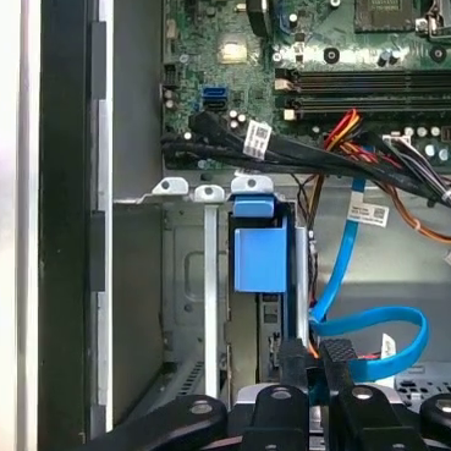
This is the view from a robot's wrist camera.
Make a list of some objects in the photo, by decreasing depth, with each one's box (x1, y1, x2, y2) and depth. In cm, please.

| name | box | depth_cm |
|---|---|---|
| silver metal bracket | [231, 175, 274, 194] | 20.2 |
| silver metal bracket | [120, 177, 189, 204] | 20.2 |
| silver metal bracket | [192, 185, 225, 398] | 20.1 |

